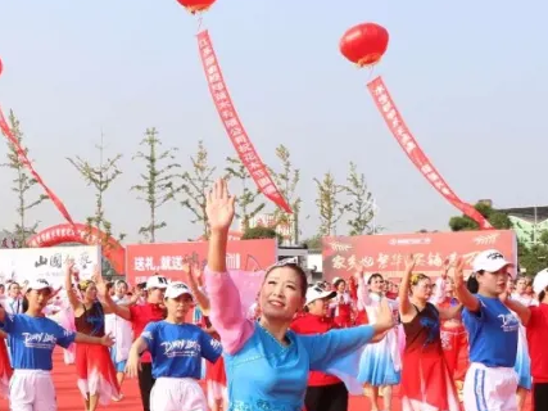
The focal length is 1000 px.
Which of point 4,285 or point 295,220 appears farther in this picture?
point 295,220

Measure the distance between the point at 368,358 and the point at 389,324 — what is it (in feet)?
28.0

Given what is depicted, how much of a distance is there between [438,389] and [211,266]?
6.47 metres

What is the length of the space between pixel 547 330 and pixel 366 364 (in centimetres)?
573

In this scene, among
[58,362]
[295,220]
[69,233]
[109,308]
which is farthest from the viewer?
[295,220]

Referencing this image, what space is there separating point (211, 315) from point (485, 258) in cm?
317

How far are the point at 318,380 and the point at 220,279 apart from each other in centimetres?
461

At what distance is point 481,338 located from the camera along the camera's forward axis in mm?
6934

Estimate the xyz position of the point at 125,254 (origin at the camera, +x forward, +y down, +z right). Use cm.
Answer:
(2942, 147, -440)

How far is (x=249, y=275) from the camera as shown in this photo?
5.71m

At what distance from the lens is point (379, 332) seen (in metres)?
4.53

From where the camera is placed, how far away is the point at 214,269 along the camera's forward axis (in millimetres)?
3695

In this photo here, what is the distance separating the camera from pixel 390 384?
12837 millimetres

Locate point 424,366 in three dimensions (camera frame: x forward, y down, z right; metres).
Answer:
(9.80, 1.54, 1.40)

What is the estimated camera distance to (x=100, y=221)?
4499 centimetres

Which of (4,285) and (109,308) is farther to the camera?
(4,285)

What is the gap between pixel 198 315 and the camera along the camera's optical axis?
1564 cm

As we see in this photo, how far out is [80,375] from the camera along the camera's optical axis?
502 inches

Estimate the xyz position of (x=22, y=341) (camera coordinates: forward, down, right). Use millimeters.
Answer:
(7724, 1075, -1984)

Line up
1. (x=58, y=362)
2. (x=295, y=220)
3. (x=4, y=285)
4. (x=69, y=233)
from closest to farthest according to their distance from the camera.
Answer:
(x=58, y=362)
(x=4, y=285)
(x=69, y=233)
(x=295, y=220)

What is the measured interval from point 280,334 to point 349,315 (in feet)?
31.6

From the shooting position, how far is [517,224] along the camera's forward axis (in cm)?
4830
